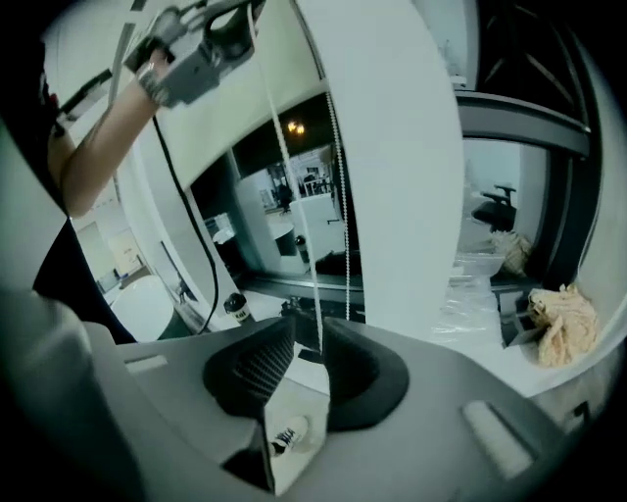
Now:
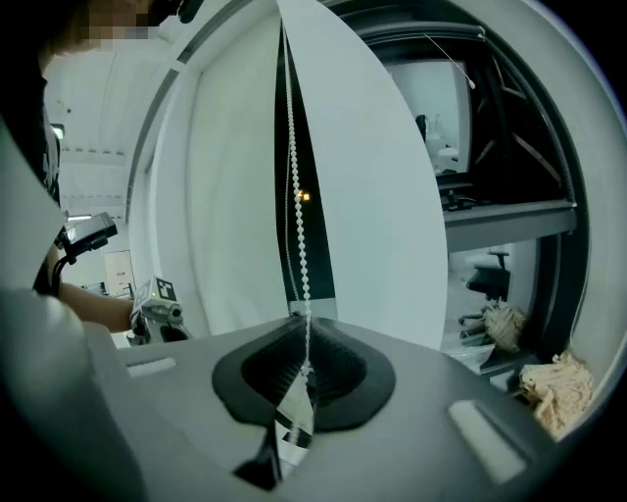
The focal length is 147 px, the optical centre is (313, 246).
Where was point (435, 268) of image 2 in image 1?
moved
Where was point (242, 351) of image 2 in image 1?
on the gripper
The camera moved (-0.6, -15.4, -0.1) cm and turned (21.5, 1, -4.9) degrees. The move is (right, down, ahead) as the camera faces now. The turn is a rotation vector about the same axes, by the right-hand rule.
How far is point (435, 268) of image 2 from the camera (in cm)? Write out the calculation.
Same point in image 1: it moved, so can't triangulate
Estimated depth ≈ 10.1 cm
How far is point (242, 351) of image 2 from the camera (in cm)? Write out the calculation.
Same point in image 1: it moves with the camera, so can't triangulate
Estimated depth ≈ 5.8 cm
